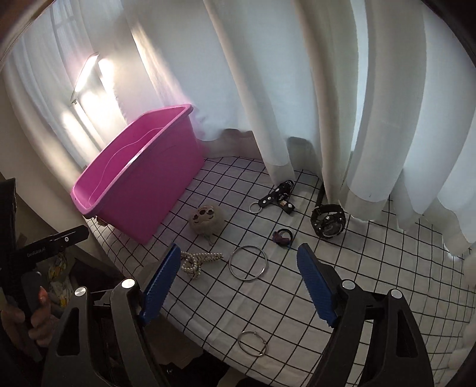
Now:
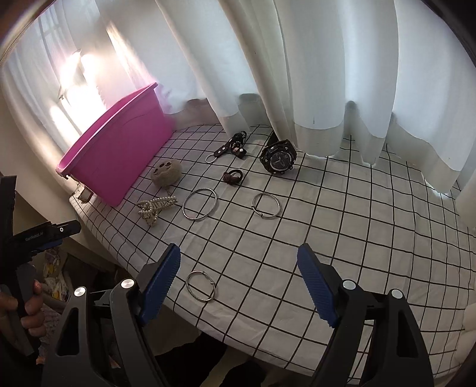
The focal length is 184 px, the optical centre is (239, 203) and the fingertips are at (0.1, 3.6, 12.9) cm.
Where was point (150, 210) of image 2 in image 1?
[195, 266]
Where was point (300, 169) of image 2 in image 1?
[345, 234]
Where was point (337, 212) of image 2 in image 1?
[373, 281]
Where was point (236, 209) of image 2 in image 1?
[287, 273]
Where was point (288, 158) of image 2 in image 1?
[339, 226]
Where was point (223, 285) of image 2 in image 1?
[273, 343]
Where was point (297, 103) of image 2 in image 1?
[361, 174]
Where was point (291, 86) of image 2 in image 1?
[359, 153]
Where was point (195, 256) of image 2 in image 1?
[246, 317]
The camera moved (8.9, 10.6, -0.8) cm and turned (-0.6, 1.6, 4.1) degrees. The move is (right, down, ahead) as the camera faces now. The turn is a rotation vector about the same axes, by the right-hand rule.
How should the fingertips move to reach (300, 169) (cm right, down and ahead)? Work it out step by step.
In image 1: (345, 234)
Lens distortion: too large to triangulate
Depth: about 32.6 cm
Right of the camera: about 11.4 cm
Down from the camera: about -6.2 cm
Offset = (right, down, depth) - fingertips = (11.4, -6.2, 32.6) - (0.1, 3.6, 12.9) = (11.3, -9.8, 19.7) cm
Is that point where the fingertips would close? no
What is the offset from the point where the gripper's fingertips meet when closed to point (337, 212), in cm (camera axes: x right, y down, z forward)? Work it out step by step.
In image 1: (373, 281)
Lens distortion: too large to triangulate
Depth: about 26.0 cm
Right of the camera: about 15.5 cm
Down from the camera: about 1.5 cm
Offset = (right, down, depth) - fingertips = (15.5, 1.5, 26.0) - (0.1, 3.6, 12.9) = (15.4, -2.1, 13.1) cm
Is that point where the fingertips would close? no
